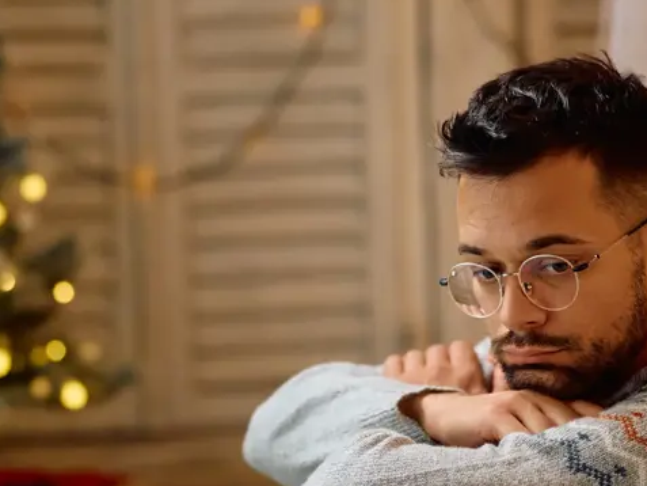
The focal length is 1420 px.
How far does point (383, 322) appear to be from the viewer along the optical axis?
3.37 m

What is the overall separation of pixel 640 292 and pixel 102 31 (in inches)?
85.0

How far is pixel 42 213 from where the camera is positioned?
328 cm

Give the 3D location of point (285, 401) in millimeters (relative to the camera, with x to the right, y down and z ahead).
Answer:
(-44, 183, 1635)

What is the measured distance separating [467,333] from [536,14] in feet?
2.47

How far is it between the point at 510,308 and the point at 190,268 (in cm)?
210

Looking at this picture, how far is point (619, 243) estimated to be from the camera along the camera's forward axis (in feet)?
4.27

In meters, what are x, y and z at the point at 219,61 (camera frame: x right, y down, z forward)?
(-0.24, -0.42, 3.29)

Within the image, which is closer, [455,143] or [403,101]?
[455,143]

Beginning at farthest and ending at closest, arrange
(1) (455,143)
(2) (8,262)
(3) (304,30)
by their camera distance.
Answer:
(3) (304,30)
(2) (8,262)
(1) (455,143)

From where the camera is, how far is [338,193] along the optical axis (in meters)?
3.35

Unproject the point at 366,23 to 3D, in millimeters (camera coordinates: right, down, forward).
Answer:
(100, -507, 3313)

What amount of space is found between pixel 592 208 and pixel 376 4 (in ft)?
6.83

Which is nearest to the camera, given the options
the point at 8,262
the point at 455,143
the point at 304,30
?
the point at 455,143

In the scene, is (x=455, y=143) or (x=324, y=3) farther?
(x=324, y=3)

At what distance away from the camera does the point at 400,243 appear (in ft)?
11.0

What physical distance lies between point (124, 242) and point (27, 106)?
15.0 inches

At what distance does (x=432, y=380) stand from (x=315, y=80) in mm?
1831

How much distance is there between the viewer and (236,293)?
11.0 feet

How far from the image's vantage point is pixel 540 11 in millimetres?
3312

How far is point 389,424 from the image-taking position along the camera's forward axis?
1373 millimetres

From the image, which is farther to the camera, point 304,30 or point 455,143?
point 304,30

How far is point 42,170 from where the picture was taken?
325cm
